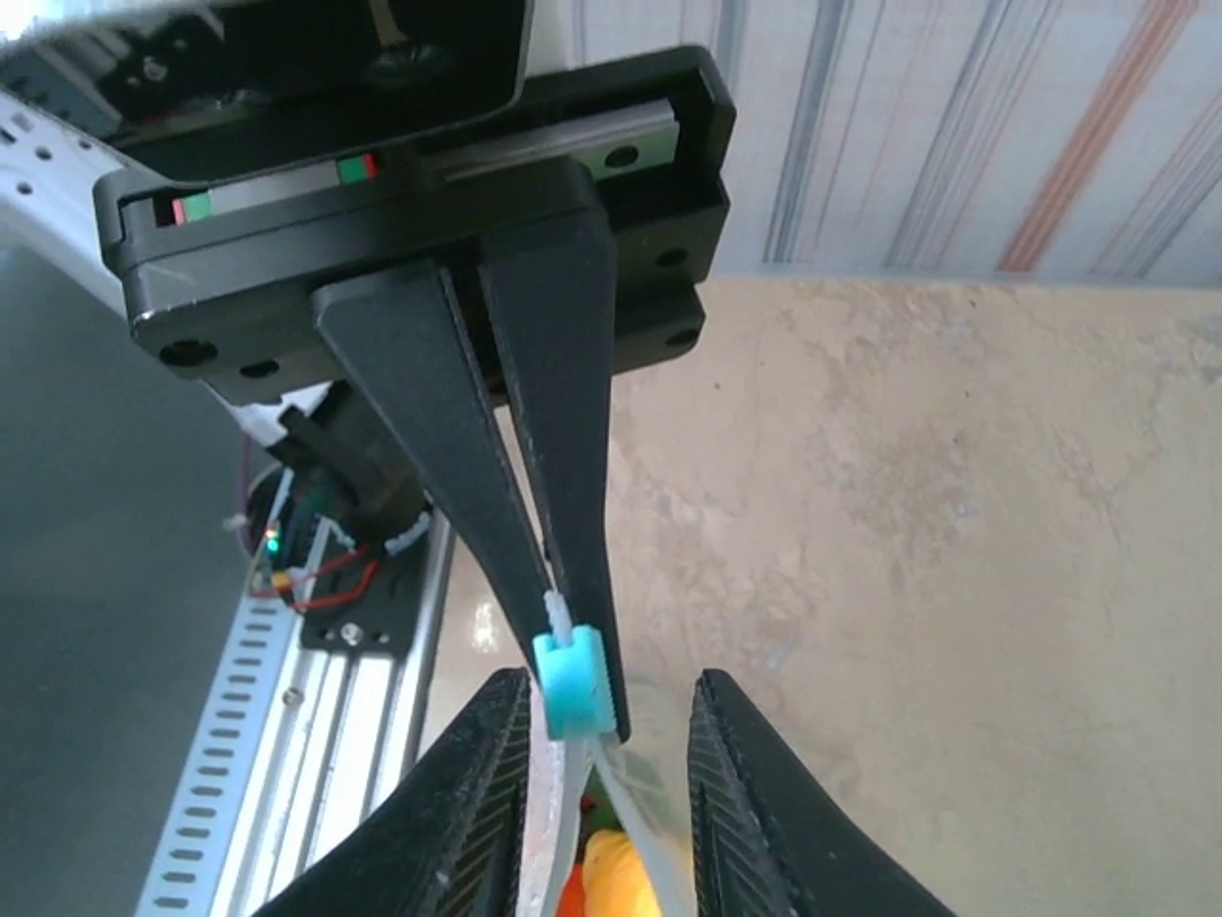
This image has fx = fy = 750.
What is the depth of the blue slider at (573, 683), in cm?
10.1
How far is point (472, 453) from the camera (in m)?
0.112
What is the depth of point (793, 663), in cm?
46.9
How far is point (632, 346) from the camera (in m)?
0.162
